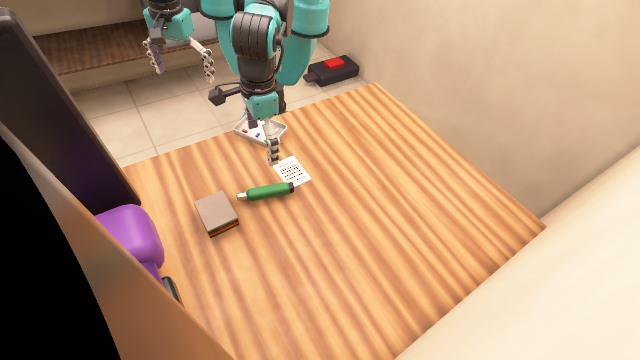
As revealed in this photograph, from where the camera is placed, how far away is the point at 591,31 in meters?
1.263

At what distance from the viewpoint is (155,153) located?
1897 millimetres

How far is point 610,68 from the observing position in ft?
4.129

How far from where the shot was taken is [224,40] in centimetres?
123.2

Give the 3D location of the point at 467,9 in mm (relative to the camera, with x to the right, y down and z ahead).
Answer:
(822, -951, 1651)

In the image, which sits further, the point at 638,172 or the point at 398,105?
the point at 398,105

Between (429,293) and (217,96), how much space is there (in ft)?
2.148

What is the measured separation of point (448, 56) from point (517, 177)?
2.804 feet

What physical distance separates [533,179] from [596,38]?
753mm

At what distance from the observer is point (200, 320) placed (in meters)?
0.641

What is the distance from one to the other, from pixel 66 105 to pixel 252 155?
522mm

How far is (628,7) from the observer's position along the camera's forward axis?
45.23 inches

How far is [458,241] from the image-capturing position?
32.43 inches

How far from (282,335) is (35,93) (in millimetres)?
600

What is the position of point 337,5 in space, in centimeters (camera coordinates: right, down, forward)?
(14.9, -148.7, 252.3)

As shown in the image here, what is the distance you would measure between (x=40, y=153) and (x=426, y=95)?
83.13 inches

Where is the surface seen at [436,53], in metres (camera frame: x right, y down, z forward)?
(0.754, -0.819, 1.917)

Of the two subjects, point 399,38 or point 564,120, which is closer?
point 564,120

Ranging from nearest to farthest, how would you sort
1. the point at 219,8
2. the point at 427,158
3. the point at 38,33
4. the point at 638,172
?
1. the point at 638,172
2. the point at 427,158
3. the point at 219,8
4. the point at 38,33

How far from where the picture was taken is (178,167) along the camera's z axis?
2.899ft

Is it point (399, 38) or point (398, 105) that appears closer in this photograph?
point (398, 105)

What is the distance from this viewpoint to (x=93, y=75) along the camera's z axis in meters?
2.159

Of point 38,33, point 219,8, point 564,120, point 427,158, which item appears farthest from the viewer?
point 38,33
